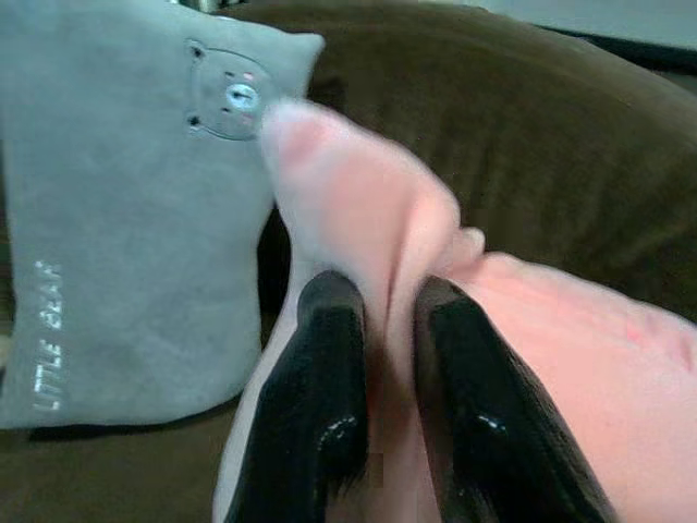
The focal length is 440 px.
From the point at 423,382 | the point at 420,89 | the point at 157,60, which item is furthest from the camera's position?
the point at 420,89

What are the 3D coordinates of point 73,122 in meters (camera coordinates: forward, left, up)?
(0.338, 0.216, 0.107)

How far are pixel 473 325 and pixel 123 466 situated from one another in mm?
480

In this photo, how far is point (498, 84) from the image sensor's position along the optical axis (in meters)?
0.438

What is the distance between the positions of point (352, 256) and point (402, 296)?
0.013 meters

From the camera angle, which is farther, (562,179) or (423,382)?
(562,179)

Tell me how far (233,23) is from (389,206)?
0.367 metres

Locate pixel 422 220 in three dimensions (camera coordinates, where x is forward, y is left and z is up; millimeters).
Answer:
(89, -15, 8)

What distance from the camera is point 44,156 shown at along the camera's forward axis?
1.140 feet

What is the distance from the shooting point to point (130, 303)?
15.14 inches

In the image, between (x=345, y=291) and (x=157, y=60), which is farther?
(x=157, y=60)

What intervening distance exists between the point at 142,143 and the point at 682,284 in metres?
0.445

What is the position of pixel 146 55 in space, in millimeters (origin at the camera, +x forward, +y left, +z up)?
(340, 159, 161)

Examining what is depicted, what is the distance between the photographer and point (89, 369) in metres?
0.401

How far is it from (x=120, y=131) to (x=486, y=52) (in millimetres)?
357

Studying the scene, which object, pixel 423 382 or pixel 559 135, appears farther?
pixel 559 135

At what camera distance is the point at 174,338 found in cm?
41.4

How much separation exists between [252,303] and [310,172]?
404 millimetres

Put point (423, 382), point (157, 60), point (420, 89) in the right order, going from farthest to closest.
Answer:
point (420, 89) > point (157, 60) > point (423, 382)

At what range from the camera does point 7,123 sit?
348 millimetres

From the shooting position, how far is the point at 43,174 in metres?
0.352

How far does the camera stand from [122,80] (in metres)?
0.338

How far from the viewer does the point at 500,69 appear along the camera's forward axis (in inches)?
17.36
